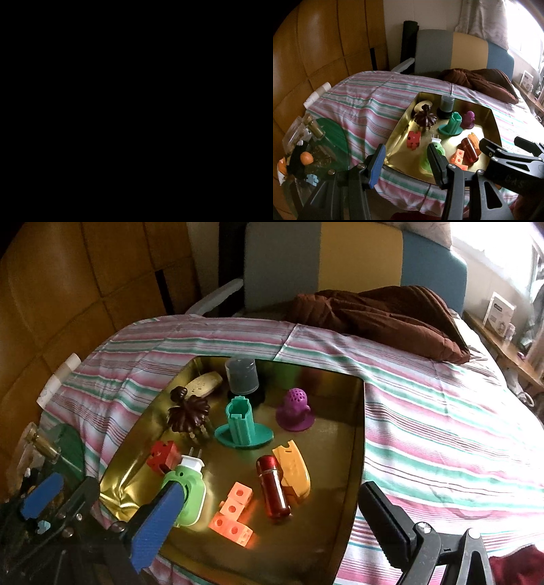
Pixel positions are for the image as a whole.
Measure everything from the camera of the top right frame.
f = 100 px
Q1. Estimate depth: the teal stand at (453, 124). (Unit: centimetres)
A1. Roughly 25.0 centimetres.

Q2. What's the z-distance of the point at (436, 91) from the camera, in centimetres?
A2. Roughly 45.2 centimetres.

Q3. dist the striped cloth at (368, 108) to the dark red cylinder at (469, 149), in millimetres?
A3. Roughly 353 millimetres.

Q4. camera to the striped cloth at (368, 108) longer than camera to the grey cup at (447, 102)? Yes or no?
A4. Yes.

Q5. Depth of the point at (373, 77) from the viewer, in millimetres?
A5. Roughly 614 millimetres.

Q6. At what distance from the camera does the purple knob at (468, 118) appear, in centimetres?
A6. Roughly 28.2 centimetres.

